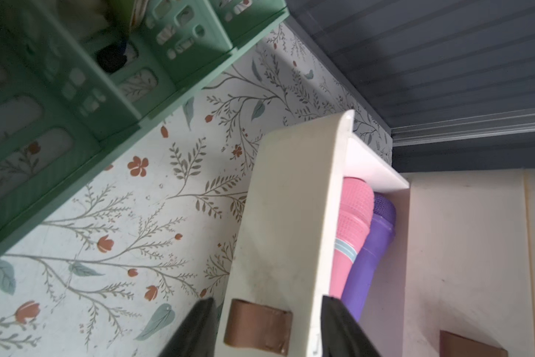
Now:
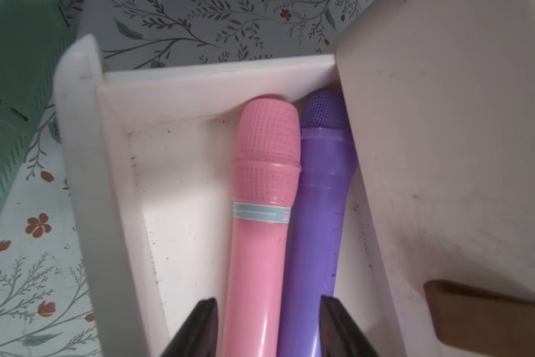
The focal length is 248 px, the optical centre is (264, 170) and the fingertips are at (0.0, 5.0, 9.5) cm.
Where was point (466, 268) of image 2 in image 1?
[464, 327]
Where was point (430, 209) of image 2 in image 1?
[450, 289]
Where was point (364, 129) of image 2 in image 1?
[419, 232]
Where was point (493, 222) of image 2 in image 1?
[487, 305]
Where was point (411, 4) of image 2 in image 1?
[469, 190]
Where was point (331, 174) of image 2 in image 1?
[376, 247]
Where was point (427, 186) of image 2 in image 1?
[452, 277]
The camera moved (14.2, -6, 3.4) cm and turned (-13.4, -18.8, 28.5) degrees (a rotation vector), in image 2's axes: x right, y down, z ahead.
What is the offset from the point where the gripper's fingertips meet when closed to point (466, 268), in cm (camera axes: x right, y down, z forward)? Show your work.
Match in image 1: (464, 327)
Lens distortion: small
Corrected for the turn = (464, 327) rotated by (13.4, 18.8, -28.5) degrees = (691, 135)
Parallax in x = 691 - 466 = 225 px
Pixels from centre = 691 - 264 = 427 px
Depth = (focal length * move right - pixels from centre * move ahead) / parallax = (248 * 14.2 - 427 * 3.4) / 225 = (3521.6 - 1451.8) / 225 = 2069.8 / 225 = 9.2 cm
Right of the camera: about 7.5 cm
Down from the camera: about 3.4 cm
From the fingertips = (right, down, depth) - fingertips = (7.5, 3.4, 9.2) - (0.0, 5.0, 9.5) = (7.5, -1.6, -0.3) cm
Is that point where the fingertips would close? no
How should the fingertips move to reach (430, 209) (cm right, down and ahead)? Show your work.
Match in image 1: (450, 289)
Lens distortion: small
Corrected for the turn = (450, 289) rotated by (13.4, 18.8, -28.5) degrees = (649, 98)
Parallax in x = 649 - 430 = 219 px
Pixels from centre = 649 - 264 = 385 px
Depth = (focal length * move right - pixels from centre * move ahead) / parallax = (248 * 14.2 - 385 * 3.4) / 219 = (3521.6 - 1309) / 219 = 2212.6 / 219 = 10.1 cm
Right of the camera = (x - centre x) * depth / focal length = (430 - 264) * 10.1 / 248 = 6.8 cm
Down from the camera = (y - centre y) * depth / focal length = (209 - 170) * 10.1 / 248 = 1.6 cm
From the fingertips = (right, down, depth) - fingertips = (6.8, 1.6, 10.1) - (0.0, 5.0, 9.5) = (6.8, -3.4, 0.6) cm
Is that point where the fingertips would close? no
